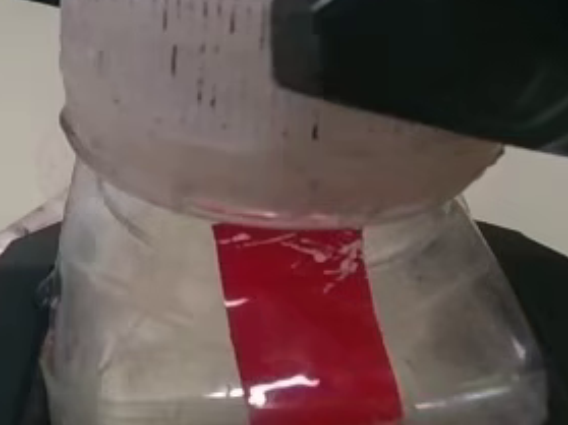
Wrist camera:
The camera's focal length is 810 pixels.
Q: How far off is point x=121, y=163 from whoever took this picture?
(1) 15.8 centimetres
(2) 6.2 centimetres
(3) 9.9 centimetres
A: (2)
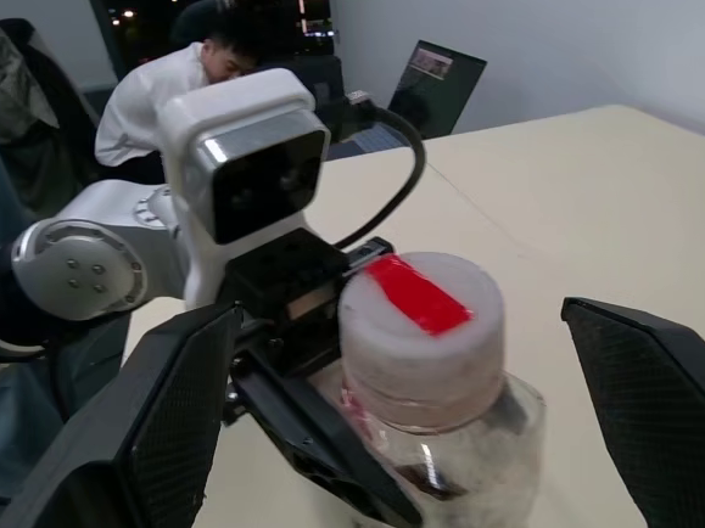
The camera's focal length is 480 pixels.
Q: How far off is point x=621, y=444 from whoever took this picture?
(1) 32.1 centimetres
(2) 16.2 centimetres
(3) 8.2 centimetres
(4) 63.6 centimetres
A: (3)
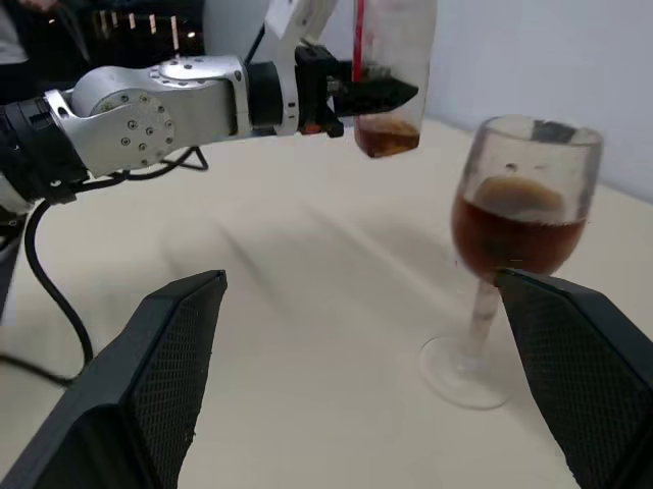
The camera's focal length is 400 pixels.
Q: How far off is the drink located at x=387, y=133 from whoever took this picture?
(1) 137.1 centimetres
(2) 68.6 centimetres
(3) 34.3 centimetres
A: (3)
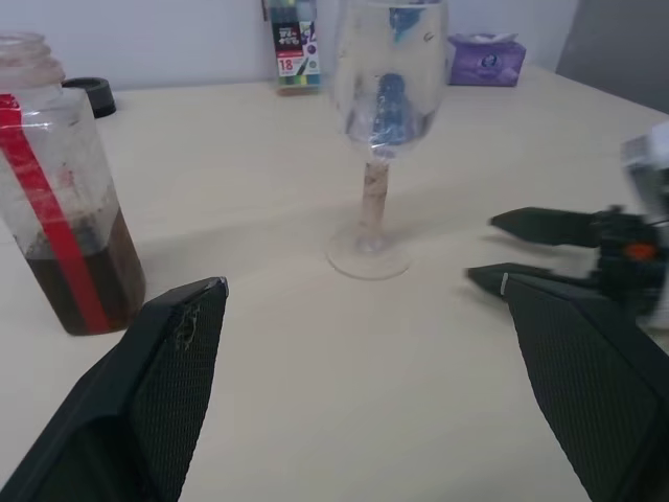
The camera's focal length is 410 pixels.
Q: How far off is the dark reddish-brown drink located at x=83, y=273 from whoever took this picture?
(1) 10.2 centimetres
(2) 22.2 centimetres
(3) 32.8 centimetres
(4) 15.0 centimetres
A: (2)
